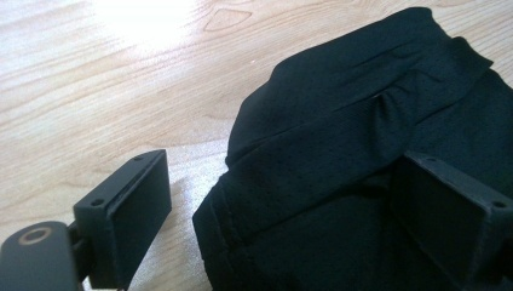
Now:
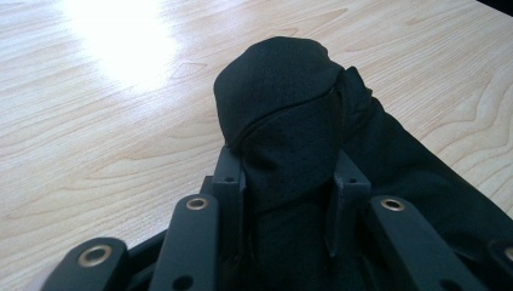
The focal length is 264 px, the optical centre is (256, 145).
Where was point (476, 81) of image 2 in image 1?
out of view
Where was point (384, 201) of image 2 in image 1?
on the gripper
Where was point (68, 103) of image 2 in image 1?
[66, 58]
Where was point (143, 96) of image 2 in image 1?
[168, 54]
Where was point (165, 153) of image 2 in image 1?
[200, 140]
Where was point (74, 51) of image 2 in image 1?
out of view
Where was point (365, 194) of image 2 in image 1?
on the gripper
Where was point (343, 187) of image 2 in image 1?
on the gripper
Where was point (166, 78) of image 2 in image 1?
[197, 29]
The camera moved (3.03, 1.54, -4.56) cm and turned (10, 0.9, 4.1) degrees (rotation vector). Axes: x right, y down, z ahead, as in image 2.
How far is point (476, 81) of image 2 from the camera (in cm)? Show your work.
Same point in image 1: out of view, so can't triangulate
Estimated depth: about 22.3 cm
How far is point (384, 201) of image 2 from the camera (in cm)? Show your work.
Same point in image 1: it moves with the camera, so can't triangulate
Estimated depth: about 7.2 cm
